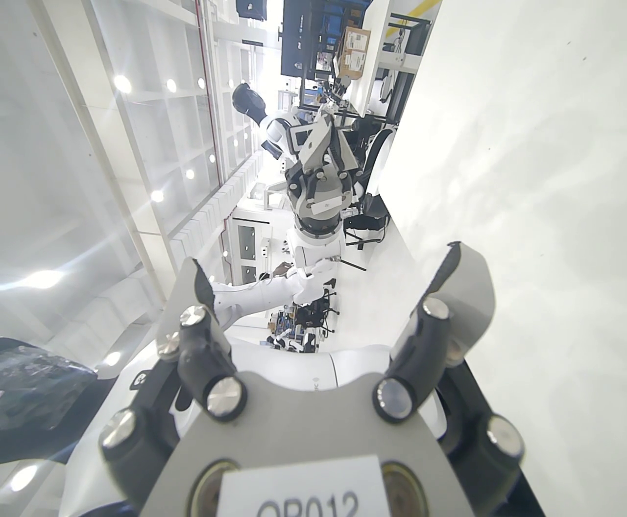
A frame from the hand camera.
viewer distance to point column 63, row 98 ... 252 centimetres.
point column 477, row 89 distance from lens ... 29 centimetres.
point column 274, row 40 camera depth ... 458 centimetres.
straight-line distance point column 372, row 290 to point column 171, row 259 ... 376 centimetres.
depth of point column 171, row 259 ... 416 centimetres.
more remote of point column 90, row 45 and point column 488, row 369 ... Point column 90, row 45.
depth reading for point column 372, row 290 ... 258 centimetres.
